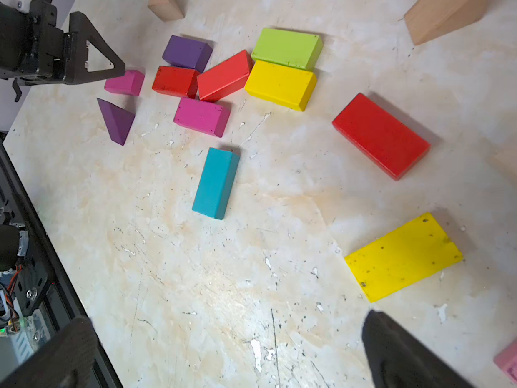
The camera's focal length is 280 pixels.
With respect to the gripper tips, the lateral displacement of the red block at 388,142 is eleven centimetres right.
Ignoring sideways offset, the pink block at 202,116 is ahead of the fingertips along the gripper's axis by twenty-two centimetres.
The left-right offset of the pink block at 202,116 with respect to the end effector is three centimetres left.
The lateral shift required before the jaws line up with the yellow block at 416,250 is twelve centimetres right.
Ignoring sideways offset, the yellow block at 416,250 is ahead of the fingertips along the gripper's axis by eight centimetres.
